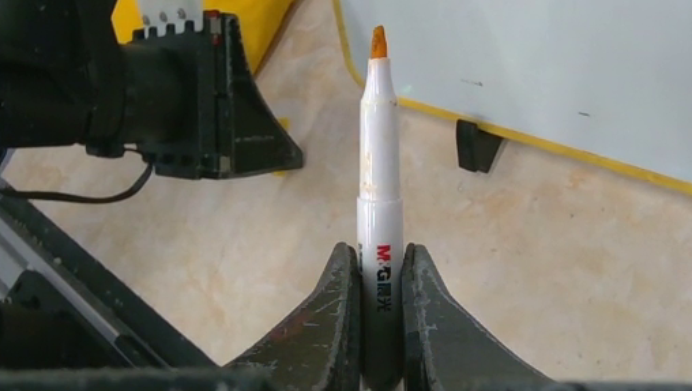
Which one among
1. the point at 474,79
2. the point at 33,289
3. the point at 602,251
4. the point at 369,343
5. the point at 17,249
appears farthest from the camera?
the point at 17,249

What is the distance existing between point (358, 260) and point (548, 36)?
0.197 meters

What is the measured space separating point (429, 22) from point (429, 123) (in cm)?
8.2

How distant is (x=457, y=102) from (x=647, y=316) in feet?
0.512

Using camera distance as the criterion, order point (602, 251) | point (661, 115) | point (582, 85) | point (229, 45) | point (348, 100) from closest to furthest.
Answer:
1. point (661, 115)
2. point (582, 85)
3. point (602, 251)
4. point (229, 45)
5. point (348, 100)

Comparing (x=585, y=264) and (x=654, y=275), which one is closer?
(x=654, y=275)

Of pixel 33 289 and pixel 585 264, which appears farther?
pixel 33 289

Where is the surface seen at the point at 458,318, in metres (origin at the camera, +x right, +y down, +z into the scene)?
(0.019, 0.020, 0.096)

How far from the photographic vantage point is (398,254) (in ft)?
0.408

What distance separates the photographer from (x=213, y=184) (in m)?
0.485

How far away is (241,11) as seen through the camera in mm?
491

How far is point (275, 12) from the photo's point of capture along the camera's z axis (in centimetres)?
49.2

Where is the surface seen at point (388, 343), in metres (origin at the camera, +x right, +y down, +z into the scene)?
(0.009, 0.029, 0.115)

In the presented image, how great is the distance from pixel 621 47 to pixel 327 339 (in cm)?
22.3

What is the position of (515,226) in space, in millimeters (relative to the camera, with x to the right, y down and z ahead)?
(98, 18, 332)

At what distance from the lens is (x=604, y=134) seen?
28.1 centimetres

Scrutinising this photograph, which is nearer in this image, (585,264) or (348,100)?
(585,264)

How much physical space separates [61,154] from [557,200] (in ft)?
1.657

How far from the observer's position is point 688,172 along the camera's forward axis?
25.8 centimetres

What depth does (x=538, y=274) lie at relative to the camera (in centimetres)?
31.5

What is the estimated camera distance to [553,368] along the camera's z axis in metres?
0.295

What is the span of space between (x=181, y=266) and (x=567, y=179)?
297 millimetres

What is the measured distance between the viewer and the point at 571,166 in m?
0.326
